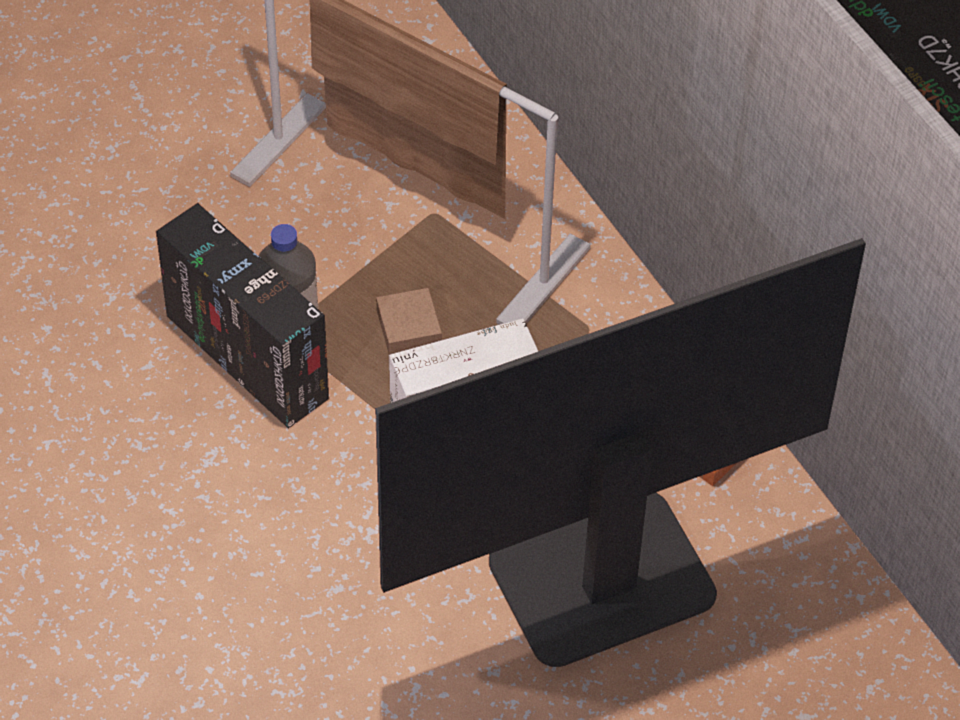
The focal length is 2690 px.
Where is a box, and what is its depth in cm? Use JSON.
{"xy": [408, 320], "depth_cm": 318.1}
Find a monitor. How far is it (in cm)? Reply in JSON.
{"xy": [609, 452], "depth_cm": 276.8}
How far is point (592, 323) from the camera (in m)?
3.22
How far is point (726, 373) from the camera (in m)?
2.77
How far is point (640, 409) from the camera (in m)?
2.75
